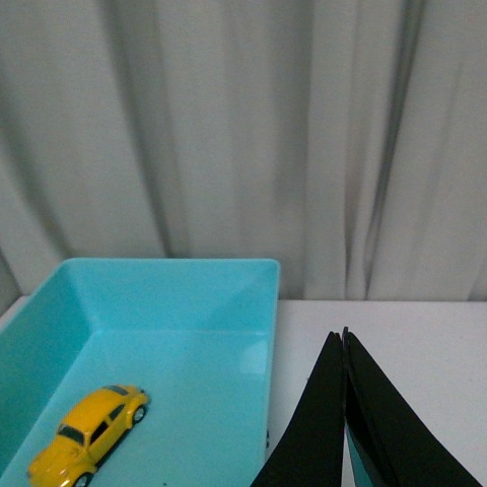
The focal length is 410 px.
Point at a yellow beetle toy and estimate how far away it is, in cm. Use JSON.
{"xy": [87, 433], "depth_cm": 33.4}
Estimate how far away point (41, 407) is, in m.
0.394
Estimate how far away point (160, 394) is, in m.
0.417
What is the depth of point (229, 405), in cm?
40.6
